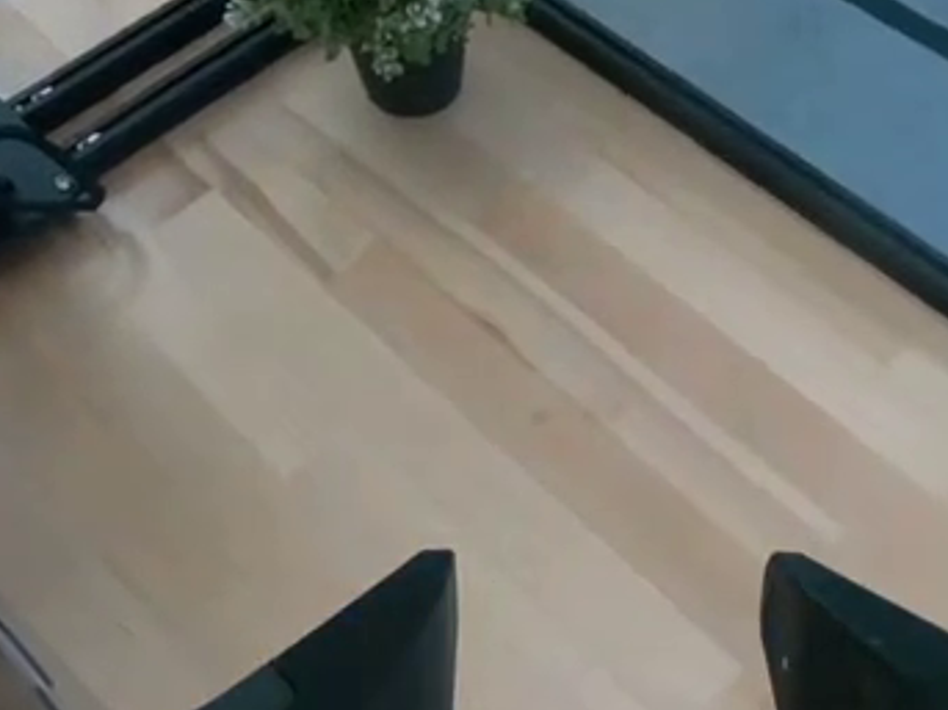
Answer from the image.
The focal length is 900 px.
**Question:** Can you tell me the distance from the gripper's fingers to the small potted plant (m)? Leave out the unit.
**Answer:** 0.429

